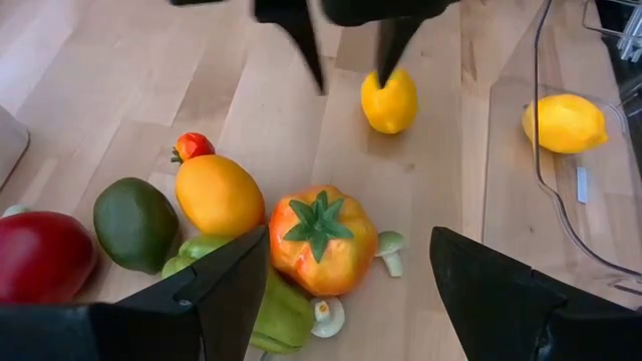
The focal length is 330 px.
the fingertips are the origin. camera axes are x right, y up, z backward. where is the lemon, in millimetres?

48, 92, -177

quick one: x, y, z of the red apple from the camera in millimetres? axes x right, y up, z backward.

-182, -46, -207

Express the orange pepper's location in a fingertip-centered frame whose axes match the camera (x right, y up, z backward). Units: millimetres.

-12, -17, -104

